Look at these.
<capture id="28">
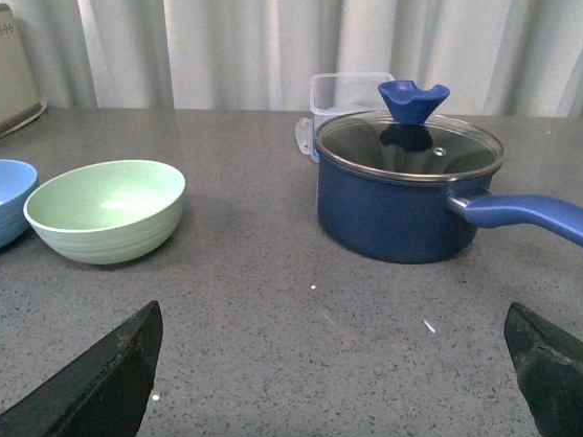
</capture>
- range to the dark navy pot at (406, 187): 326 mm
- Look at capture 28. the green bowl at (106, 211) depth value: 424 mm
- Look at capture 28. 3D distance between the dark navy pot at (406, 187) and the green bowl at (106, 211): 296 mm
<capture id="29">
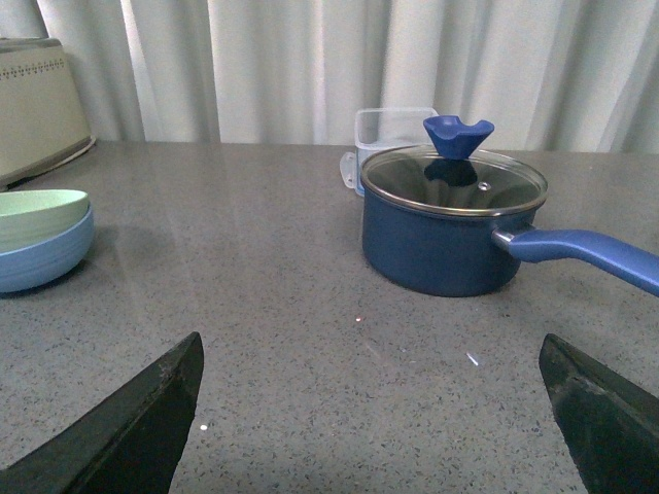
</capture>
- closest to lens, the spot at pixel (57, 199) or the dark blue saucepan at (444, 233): The dark blue saucepan at (444, 233)
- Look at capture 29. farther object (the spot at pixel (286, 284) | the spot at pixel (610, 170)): The spot at pixel (610, 170)
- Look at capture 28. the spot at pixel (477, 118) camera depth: 736 mm
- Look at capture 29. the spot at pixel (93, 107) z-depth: 776 mm
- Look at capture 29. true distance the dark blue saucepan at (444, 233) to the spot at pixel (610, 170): 498 mm
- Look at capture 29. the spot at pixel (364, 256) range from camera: 431 mm
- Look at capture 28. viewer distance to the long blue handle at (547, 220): 263 mm
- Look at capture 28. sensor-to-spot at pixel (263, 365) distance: 276 mm
